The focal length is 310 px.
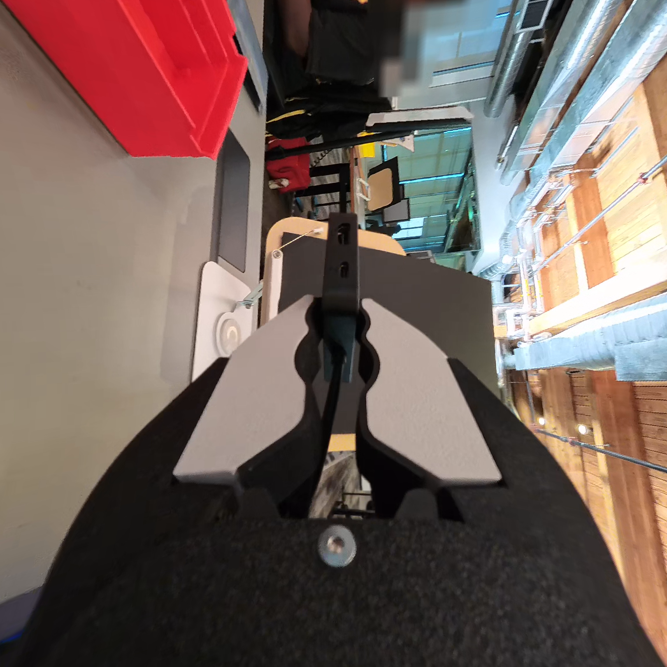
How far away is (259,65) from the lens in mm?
652

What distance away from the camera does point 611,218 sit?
11.744 feet

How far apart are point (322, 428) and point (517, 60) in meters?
6.519

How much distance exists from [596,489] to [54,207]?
5778 mm

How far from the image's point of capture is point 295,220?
478mm

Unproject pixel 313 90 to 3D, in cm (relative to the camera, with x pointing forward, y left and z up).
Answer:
(117.2, 7.1, 91.7)

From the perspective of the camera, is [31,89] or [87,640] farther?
[31,89]

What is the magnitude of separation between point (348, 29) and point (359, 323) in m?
1.343

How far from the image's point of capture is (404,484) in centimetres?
6.8

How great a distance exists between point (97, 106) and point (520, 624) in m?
0.458

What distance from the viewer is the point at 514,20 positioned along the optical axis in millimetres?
4000

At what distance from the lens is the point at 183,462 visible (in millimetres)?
66

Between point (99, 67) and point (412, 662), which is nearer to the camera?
point (412, 662)

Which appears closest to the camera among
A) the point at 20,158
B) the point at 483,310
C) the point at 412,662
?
the point at 412,662

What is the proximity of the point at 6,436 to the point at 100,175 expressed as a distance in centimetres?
25.5

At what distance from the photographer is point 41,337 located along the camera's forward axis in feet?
0.885

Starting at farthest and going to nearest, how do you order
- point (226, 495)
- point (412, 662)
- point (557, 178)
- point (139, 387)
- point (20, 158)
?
point (557, 178)
point (139, 387)
point (20, 158)
point (226, 495)
point (412, 662)

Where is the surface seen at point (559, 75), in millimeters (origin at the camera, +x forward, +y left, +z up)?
(3228, -2408, 2738)

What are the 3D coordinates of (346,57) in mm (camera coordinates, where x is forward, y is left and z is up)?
(1045, -48, 931)

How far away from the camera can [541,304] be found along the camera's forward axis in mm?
4632

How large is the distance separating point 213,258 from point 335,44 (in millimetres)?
1004

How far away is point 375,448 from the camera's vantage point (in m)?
0.069
